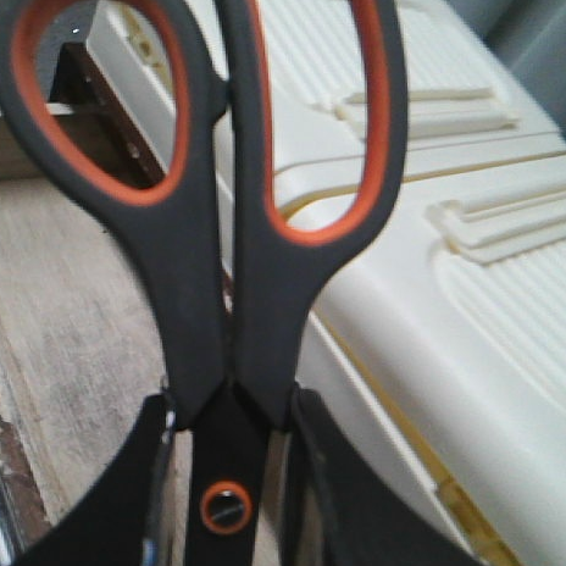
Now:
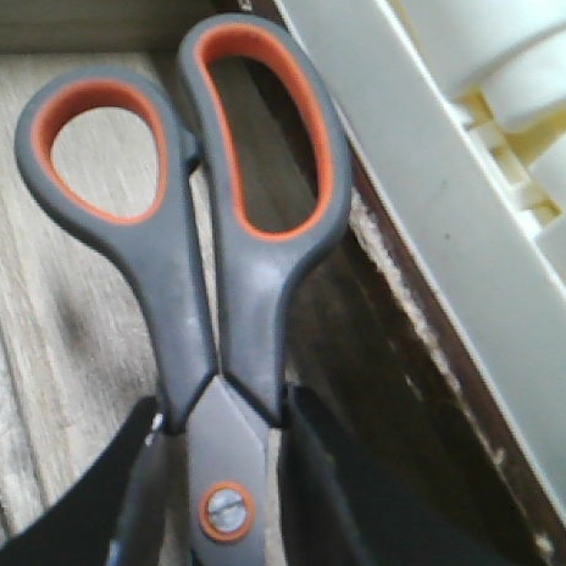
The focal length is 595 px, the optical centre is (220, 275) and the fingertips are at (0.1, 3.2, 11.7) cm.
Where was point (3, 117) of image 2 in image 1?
out of view
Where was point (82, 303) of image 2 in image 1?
[44, 342]
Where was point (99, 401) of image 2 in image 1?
[60, 404]
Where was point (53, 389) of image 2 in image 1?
[29, 398]
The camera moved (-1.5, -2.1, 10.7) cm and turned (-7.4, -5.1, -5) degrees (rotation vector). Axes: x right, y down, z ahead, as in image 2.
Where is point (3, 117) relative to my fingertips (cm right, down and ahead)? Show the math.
In image 1: out of view, so can't triangulate
Depth by eye ~ 22.4 cm
Right of the camera = (x - centre x) * depth / focal length = (3 - 220) * 22.4 / 595 = -8.2 cm
Down from the camera = (y - centre y) * depth / focal length = (117 - 275) * 22.4 / 595 = -5.9 cm
From the fingertips = (right, down, depth) - fingertips = (-8.2, -5.9, 22.4) - (0.1, 3.2, 11.7) = (-8.3, -9.1, 10.7) cm
Between the fingers? no
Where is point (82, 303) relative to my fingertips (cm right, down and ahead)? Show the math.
In image 1: (44, 342)
Lens distortion: small
With the camera's turn undone = (44, 342) rotated by (7.4, 5.1, 5) degrees = (99, 251)
Parallax in y = 251 - 303 = -52 px
Pixels from centre = 251 - 275 = -24 px
Depth = (focal length * move down - pixels from centre * move ahead) / parallax = (595 * (-2.1) - (-24) * 10.7) / (-52) = (-1249.5 - (-256.8)) / (-52) = -992.7 / (-52) = 19.1 cm
Right of the camera = (x - centre x) * depth / focal length = (82 - 220) * 19.1 / 595 = -4.4 cm
Down from the camera = (y - centre y) * depth / focal length = (303 - 275) * 19.1 / 595 = 0.9 cm
From the fingertips = (right, down, depth) - fingertips = (-4.4, 0.9, 19.1) - (0.1, 3.2, 11.7) = (-4.5, -2.3, 7.4) cm
Between the fingers? no
